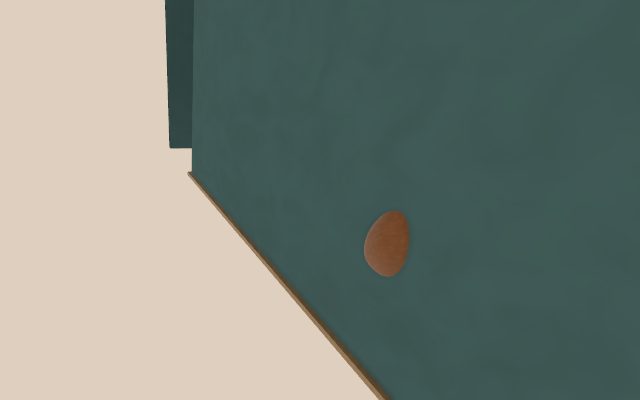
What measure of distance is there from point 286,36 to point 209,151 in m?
1.720

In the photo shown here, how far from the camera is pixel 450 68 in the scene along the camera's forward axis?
991 millimetres

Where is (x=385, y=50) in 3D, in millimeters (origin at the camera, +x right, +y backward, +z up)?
(328, -1168, 748)

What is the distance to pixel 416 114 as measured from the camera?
1.116 metres

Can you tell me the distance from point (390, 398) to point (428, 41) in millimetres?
2032

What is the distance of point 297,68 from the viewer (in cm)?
160.2

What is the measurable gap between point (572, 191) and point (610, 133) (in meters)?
0.197

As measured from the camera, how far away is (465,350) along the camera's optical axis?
113.5cm

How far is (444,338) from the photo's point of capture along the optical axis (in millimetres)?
1197

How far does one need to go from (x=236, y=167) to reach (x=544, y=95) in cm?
230.4

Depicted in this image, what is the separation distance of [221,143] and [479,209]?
2455mm

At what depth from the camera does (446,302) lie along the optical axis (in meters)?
1.161

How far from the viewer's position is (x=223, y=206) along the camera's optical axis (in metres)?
2.801

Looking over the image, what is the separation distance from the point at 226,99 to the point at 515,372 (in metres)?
2.829

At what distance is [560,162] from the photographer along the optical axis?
81.3cm

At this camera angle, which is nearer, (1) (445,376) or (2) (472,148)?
(2) (472,148)

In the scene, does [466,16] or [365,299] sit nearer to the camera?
[466,16]

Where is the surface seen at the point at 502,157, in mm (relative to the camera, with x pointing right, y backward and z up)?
(718, -920, 167)

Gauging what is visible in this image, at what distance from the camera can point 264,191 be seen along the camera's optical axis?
6.997 feet

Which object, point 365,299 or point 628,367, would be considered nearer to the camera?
point 628,367

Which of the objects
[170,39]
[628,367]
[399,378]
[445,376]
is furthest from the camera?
[170,39]

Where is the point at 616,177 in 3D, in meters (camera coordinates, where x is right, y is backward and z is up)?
(0.932, -0.734, 0.071)

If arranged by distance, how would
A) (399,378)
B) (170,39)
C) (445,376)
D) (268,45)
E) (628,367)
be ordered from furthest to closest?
(170,39) > (268,45) > (399,378) > (445,376) > (628,367)
